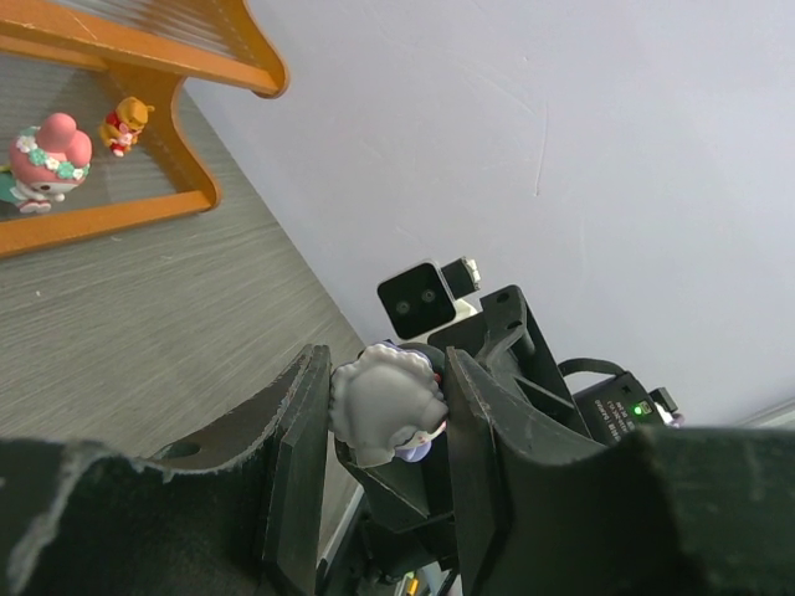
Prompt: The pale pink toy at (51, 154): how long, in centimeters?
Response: 5.9 cm

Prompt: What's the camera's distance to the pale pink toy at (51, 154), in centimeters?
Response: 30.0 cm

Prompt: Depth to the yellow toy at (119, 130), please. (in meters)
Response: 0.419 m

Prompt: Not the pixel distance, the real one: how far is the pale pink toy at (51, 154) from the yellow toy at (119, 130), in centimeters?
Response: 13.4 cm

